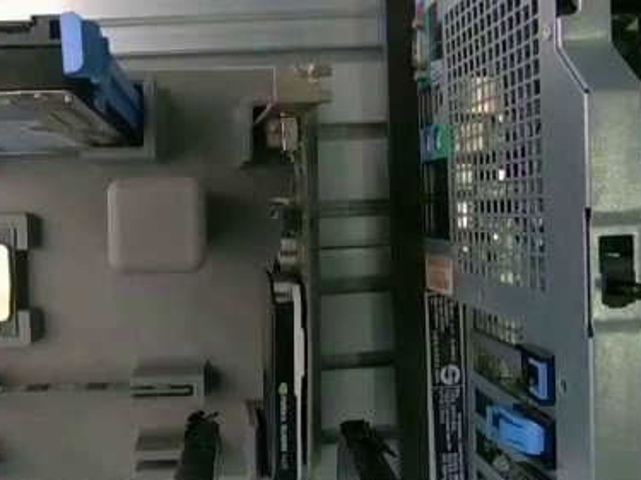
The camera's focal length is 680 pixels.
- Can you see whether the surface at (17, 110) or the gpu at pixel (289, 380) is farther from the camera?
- Probably the gpu at pixel (289, 380).
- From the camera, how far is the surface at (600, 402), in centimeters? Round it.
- It's 19 centimeters away.
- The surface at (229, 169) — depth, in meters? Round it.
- I'd say 0.34 meters.
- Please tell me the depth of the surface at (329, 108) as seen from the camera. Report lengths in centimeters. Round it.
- It's about 35 centimeters away.
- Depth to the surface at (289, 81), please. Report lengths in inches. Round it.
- 9 inches.
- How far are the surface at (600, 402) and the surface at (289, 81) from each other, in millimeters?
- Around 133 millimeters, point to point.
